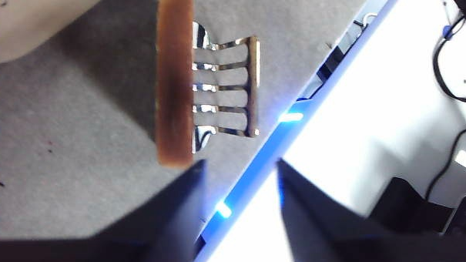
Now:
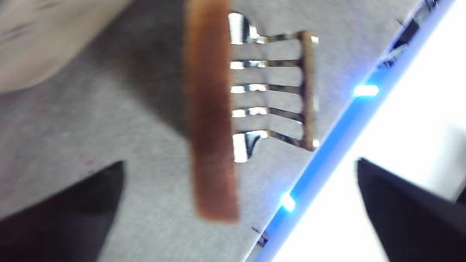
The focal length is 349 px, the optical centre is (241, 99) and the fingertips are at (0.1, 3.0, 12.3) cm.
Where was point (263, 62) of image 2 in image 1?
[215, 66]
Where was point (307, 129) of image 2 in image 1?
[251, 120]
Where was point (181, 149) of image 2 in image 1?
[137, 137]
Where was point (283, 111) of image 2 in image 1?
[230, 107]
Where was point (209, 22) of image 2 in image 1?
[177, 4]
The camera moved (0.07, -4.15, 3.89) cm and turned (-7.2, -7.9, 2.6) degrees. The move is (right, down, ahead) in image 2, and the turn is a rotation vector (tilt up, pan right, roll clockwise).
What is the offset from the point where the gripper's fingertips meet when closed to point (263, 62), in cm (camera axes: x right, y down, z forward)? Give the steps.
In image 1: (215, 66)
Lens distortion: small
Corrected for the turn = (215, 66) rotated by (7.2, 7.9, -2.6) degrees = (261, 21)
Parallax in y = 21 - 62 = -41 px
Pixels from centre = 21 - 99 = -78 px
Depth = (focal length * move down - pixels from centre * move ahead) / parallax = (349 * (-4.15) - (-78) * 3.89) / (-41) = (-1448.35 - (-303.42)) / (-41) = -1144.93 / (-41) = 27.9 cm
Right of the camera = (x - centre x) * depth / focal length = (263 - 241) * 27.9 / 349 = 1.8 cm
Down from the camera = (y - centre y) * depth / focal length = (62 - 99) * 27.9 / 349 = -3.0 cm
Offset = (right, down, depth) - fingertips = (1.8, -3.0, 27.9) - (0.1, 3.0, 12.3) = (1.7, -6.0, 15.6) cm
If I closed now, would that point be between the fingertips? no
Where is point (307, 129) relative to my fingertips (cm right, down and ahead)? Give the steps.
In image 1: (251, 120)
Lens distortion: small
Corrected for the turn = (251, 120) rotated by (7.2, 7.9, -2.6) degrees = (300, 74)
Parallax in y = 74 - 129 = -55 px
Pixels from centre = 74 - 99 = -25 px
Depth = (focal length * move down - pixels from centre * move ahead) / parallax = (349 * (-4.15) - (-25) * 3.89) / (-55) = (-1448.35 - (-97.25)) / (-55) = -1351.1 / (-55) = 24.6 cm
Right of the camera = (x - centre x) * depth / focal length = (307 - 241) * 24.6 / 349 = 4.7 cm
Down from the camera = (y - centre y) * depth / focal length = (129 - 99) * 24.6 / 349 = 2.1 cm
Offset = (right, down, depth) - fingertips = (4.7, 2.1, 24.6) - (0.1, 3.0, 12.3) = (4.6, -0.9, 12.3) cm
If I closed now, would that point be between the fingertips? no
